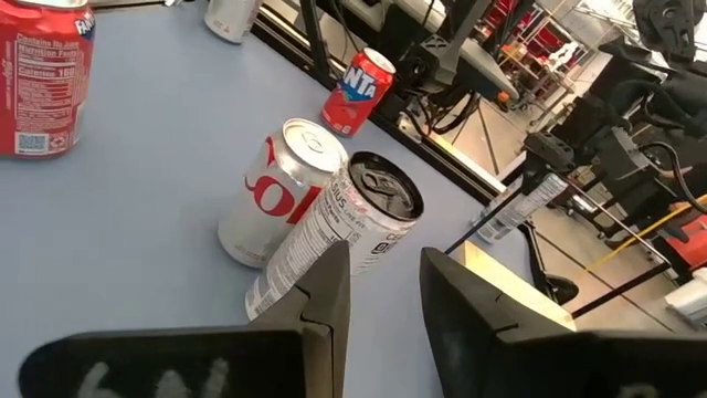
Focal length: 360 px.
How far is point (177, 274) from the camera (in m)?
0.271
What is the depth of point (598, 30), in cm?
370.4
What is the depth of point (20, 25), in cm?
19.7
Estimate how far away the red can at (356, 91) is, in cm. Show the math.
True size ≈ 6.2 cm
Edges: (341, 80), (375, 106)
Apparent size = √((375 − 341)² + (106 − 80)²) = 43 px
Distance = focal length × true size / apparent size = 360 × 6.2 / 43 = 51.9 cm
